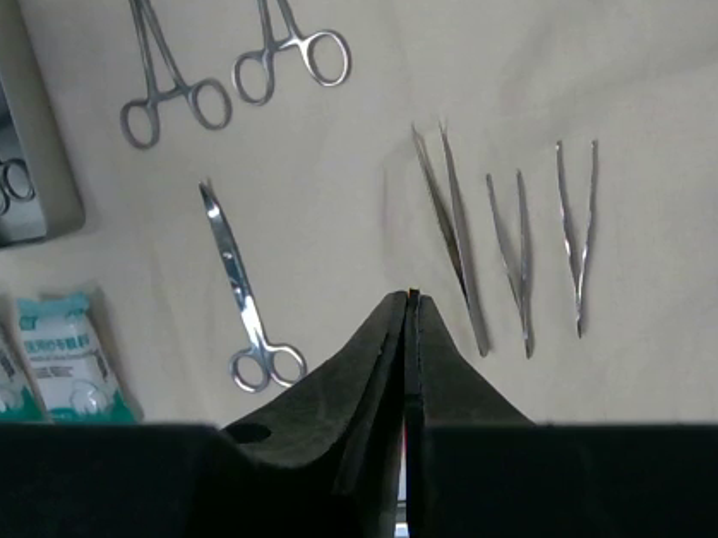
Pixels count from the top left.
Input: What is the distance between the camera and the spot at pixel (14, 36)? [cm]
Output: 41.4 centimetres
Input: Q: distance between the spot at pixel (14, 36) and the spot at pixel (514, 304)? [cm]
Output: 33.3 centimetres
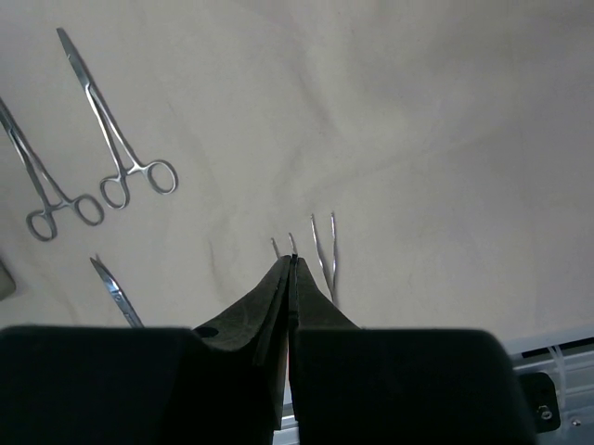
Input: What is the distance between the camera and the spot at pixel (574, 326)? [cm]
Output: 32.5 centimetres
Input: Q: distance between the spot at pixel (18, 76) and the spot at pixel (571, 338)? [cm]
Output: 52.0 centimetres
